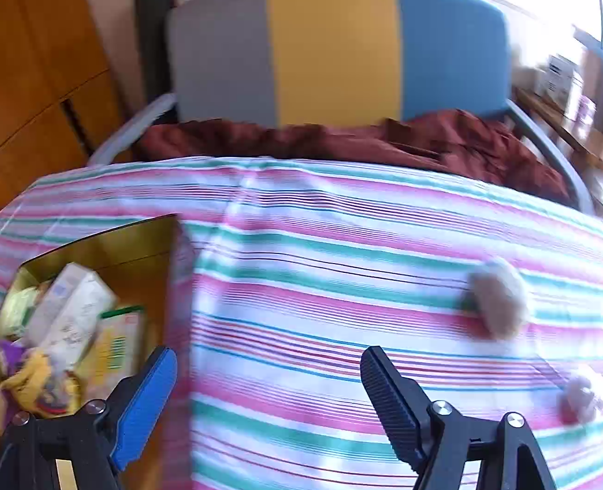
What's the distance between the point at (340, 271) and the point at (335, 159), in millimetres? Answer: ~201 millimeters
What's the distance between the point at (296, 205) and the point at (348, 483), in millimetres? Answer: ~285 millimeters
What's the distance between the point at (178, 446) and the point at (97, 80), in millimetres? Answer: ~1464 millimeters
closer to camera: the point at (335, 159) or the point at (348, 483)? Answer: The point at (348, 483)
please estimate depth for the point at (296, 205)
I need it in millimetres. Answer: ~333 millimeters
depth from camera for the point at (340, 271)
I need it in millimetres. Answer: ~269 millimeters
